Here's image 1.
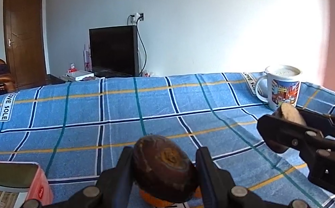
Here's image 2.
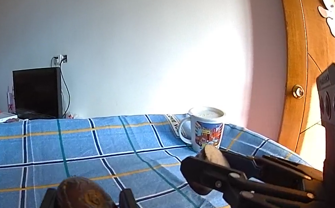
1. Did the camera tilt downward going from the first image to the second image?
No.
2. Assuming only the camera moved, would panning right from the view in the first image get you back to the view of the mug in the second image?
Yes.
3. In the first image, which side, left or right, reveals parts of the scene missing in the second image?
Left.
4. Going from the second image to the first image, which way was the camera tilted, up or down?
Down.
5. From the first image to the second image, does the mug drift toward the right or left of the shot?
Left.
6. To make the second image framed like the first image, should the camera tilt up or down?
Down.
